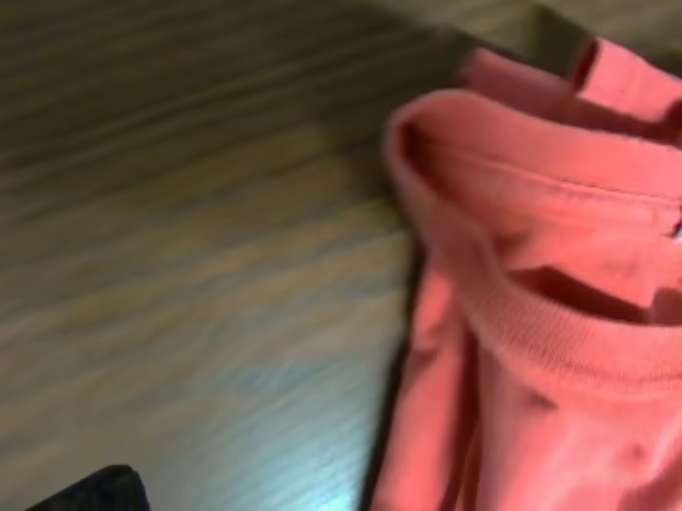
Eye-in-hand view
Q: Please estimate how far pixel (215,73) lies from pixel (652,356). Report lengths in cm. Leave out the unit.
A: 15.5
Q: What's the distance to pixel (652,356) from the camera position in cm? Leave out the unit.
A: 16.8
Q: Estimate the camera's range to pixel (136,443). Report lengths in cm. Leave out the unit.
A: 19.3
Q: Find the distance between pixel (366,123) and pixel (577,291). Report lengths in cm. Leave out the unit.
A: 8.6
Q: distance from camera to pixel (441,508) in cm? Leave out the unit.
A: 19.1
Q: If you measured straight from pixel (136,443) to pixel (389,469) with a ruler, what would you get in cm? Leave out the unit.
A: 7.6
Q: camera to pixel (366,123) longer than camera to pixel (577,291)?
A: Yes.
